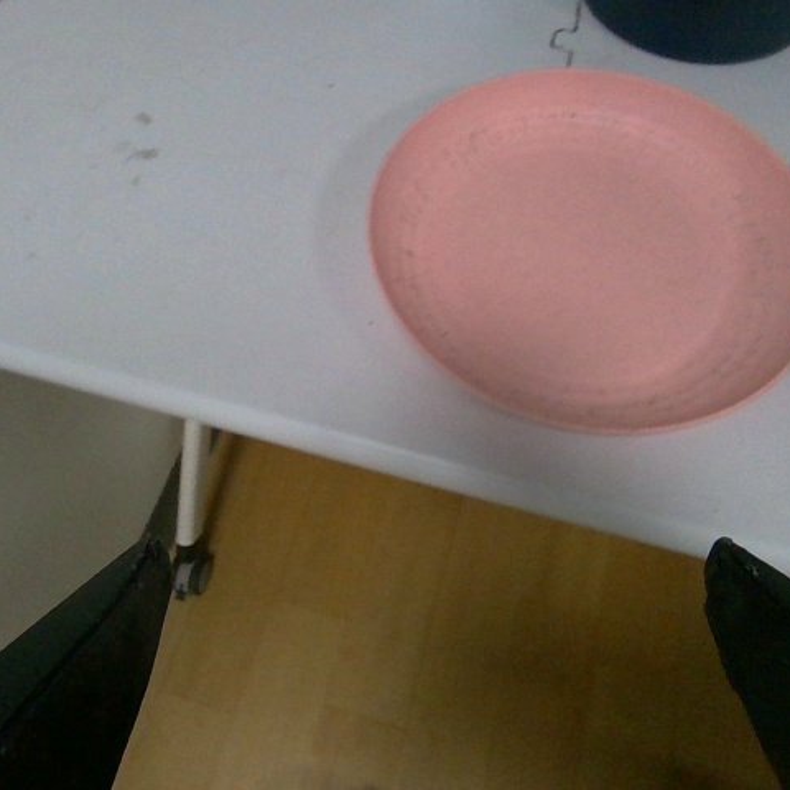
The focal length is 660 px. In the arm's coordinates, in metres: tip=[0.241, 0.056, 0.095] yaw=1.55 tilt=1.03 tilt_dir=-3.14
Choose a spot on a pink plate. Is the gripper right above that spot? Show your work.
Pink plate: pixel (596, 247)
Going straight down, the gripper lands at: (382, 739)
Offset right in the image: about 0.112 m
Offset up in the image: about 0.219 m
Image right, in the arm's axes = (cos(yaw), sin(yaw)) = (cos(1.55), sin(1.55)) = (0.021, 1.000)
Image up, in the arm's axes = (-sin(yaw), cos(yaw)) = (-1.000, 0.021)
Move = offset right * image right + offset up * image up = 0.112 * (0.021, 1.000) + 0.219 * (-1.000, 0.021) = (-0.217, 0.117) m
Goal = tip + move = (0.241, 0.056) + (-0.217, 0.117) = (0.024, 0.173) m
Distance to move = sqrt((-0.217)^2 + 0.117^2) = 0.247 m
Lined up (within 0.02 m)? 0.247 >= 0.02, so no
